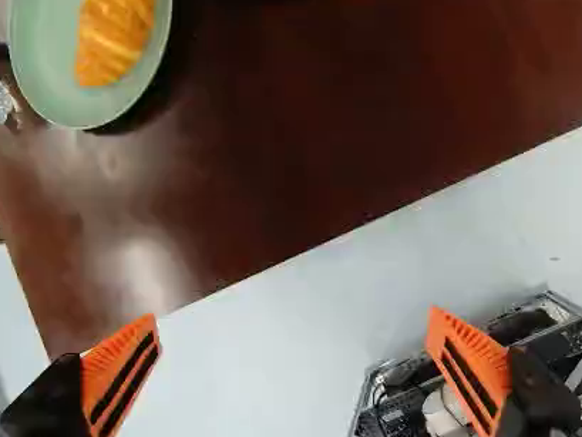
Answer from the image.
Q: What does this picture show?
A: A wrist or gripper camera looks down past two orange gripper fingers at a dark brown table with a croissant on a light green plate, with a pale floor and some equipment below.
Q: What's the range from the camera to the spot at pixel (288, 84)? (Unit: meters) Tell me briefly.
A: Around 0.348 m.
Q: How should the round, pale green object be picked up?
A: Grip the rim and keep it level
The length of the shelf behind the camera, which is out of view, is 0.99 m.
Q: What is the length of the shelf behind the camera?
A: The shelf behind the camera is 0.99 m long.
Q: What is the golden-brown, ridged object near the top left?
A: A croissant, possibly a toy
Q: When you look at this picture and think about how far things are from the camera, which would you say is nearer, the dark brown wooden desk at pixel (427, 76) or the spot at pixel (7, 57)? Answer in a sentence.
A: The dark brown wooden desk at pixel (427, 76) is nearer the lens.
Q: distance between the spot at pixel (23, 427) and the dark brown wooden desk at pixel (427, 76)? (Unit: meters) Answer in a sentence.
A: I'd say 0.343 m.
